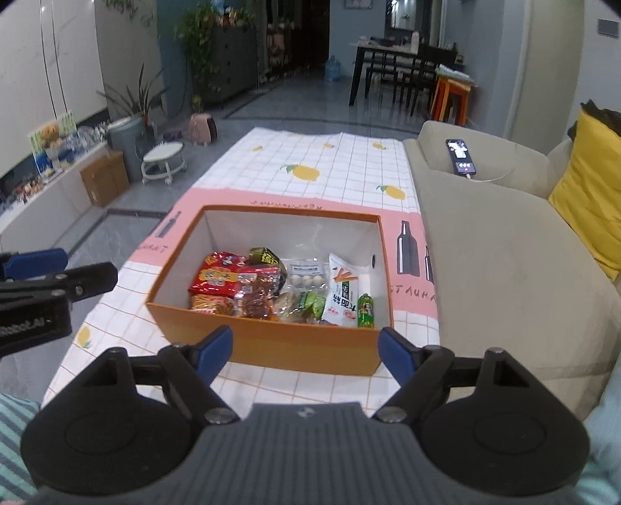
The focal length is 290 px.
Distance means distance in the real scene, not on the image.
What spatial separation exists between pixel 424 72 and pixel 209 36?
2.398 meters

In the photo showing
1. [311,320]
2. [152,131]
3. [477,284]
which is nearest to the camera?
[311,320]

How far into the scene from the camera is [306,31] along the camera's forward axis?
4.539 metres

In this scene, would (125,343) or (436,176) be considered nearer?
(125,343)

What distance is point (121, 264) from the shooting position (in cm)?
107.7

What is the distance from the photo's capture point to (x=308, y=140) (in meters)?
0.983

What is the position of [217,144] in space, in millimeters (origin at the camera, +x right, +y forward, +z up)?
(-695, 2024, 818)

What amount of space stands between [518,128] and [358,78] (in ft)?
5.965

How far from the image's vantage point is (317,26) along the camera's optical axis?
438.7cm

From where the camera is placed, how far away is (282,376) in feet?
1.205

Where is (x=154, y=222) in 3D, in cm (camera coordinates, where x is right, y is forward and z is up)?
(-76.9, 129.5, 15.5)

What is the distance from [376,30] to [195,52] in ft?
9.802

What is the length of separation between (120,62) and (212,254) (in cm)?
222.9

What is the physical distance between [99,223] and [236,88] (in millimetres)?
2516

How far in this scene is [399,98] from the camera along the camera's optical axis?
11.352ft

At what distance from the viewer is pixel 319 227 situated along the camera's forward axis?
0.472 metres

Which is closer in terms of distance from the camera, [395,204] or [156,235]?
[156,235]

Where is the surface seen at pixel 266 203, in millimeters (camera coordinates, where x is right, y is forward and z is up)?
(-103, 674, 115)

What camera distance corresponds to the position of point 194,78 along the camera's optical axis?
2.521 m

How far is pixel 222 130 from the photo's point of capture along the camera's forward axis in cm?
226.7

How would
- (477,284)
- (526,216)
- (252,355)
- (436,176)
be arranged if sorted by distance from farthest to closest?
1. (436,176)
2. (526,216)
3. (477,284)
4. (252,355)

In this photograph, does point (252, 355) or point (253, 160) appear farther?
point (253, 160)

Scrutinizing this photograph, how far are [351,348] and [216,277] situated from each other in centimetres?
24.3
